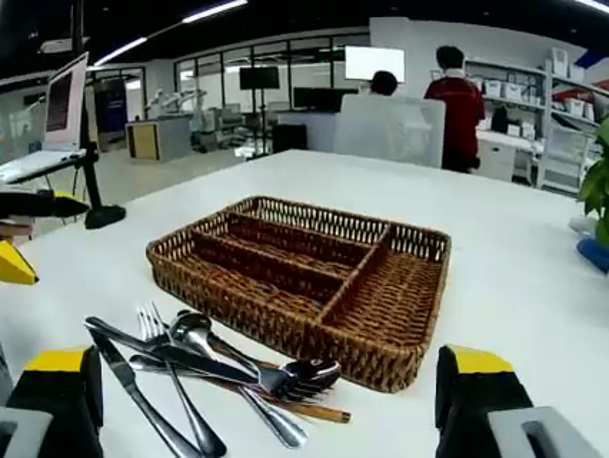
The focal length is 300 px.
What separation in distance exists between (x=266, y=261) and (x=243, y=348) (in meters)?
0.116

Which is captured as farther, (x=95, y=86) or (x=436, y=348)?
(x=95, y=86)

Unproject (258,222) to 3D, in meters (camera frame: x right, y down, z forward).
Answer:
(-0.071, -0.010, 0.463)

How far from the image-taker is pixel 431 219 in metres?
0.596

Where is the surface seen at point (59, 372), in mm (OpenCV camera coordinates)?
(-73, 46, 63)

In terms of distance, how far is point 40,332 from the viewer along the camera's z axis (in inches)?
9.66

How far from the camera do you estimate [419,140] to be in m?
1.079

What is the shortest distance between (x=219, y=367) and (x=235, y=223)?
0.279 meters

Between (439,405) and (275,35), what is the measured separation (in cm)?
592.8

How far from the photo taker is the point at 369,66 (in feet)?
8.588

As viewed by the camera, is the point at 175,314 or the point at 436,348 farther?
the point at 175,314

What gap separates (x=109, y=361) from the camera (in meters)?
0.238

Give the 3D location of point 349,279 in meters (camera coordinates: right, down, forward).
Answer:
(0.048, 0.053, 0.313)

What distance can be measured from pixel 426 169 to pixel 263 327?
3.169 ft

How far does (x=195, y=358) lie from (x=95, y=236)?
1.327 ft

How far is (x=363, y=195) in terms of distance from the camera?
728mm

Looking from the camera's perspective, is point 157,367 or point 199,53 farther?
point 199,53

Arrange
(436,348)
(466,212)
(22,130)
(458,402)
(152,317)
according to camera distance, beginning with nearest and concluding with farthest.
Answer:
(458,402) → (436,348) → (152,317) → (466,212) → (22,130)

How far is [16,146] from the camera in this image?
10.906 feet

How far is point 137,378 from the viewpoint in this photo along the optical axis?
22.7cm

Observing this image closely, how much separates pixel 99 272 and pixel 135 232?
14.6cm

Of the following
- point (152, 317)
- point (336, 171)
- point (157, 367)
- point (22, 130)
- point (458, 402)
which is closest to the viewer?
point (458, 402)

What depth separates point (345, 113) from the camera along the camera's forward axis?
3.915 feet
